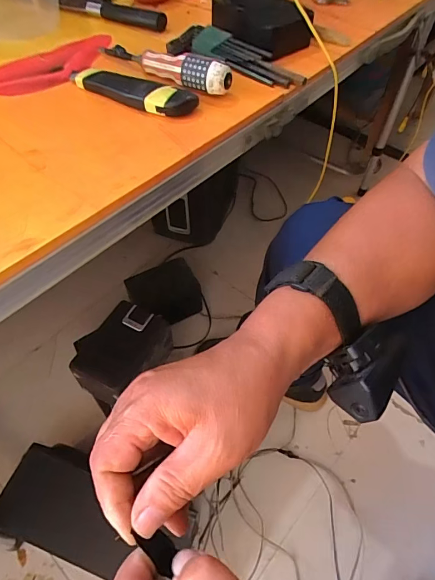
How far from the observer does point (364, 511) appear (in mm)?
661

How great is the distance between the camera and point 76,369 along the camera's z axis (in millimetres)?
573

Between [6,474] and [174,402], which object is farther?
[6,474]

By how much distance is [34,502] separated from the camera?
0.553 metres

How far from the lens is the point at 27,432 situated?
0.728m

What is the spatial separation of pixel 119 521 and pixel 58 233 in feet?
0.671

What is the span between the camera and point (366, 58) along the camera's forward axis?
53.1cm

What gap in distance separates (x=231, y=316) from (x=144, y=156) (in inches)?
22.57

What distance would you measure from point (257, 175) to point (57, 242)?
0.810m

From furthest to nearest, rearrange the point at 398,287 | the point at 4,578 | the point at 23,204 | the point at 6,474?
the point at 6,474, the point at 4,578, the point at 23,204, the point at 398,287

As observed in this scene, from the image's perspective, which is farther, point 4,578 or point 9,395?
point 9,395

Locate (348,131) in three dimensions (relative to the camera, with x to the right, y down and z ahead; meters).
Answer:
(0.431, -0.521, 1.268)

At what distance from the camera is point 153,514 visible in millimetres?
203

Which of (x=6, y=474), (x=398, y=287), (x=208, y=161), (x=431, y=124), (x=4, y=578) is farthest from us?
(x=431, y=124)

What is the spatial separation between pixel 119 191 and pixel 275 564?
61.7cm

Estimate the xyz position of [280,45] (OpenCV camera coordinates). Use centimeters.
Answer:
(7.5, -29.0, 45.9)

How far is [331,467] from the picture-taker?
2.281 feet

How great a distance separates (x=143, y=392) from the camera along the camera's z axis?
8.42 inches

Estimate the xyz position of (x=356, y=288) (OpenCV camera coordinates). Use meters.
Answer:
(0.094, -0.001, 0.260)

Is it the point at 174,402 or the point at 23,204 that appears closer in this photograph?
the point at 174,402

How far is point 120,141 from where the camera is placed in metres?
0.373

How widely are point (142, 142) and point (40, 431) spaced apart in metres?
0.603

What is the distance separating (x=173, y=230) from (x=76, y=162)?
0.636 m
